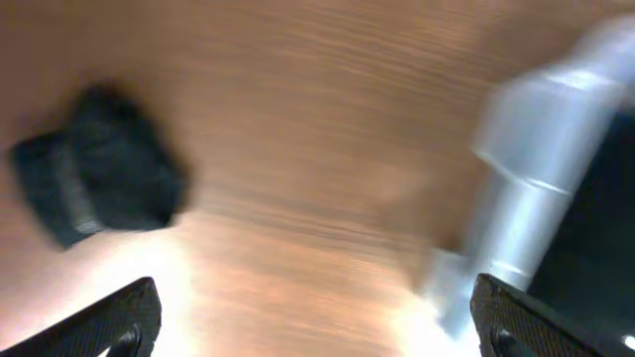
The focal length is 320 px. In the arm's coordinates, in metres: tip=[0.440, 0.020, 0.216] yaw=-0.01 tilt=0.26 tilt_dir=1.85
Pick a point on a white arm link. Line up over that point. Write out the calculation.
White arm link: at (532, 198)
Going straight down, the gripper lands at: (335, 166)
Offset right in the image ≈ 0.190 m
Offset up in the image ≈ -0.027 m
Image right, in the arm's axes = (cos(yaw), sin(yaw)) = (cos(-0.01), sin(-0.01)) = (1.000, -0.010)
Image up, in the arm's axes = (-sin(yaw), cos(yaw)) = (0.010, 1.000)
Move = offset right · image right + offset up · image up = 0.190 · (1.000, -0.010) + (-0.027) · (0.010, 1.000) = (0.190, -0.029) m
Goal = tip + move = (0.440, 0.020) + (0.190, -0.029) = (0.630, -0.009) m
Distance to move = √(0.190² + (-0.029)²) = 0.192 m
Lined up to begin with (within 0.02 m)? 0.192 ≥ 0.02, so no
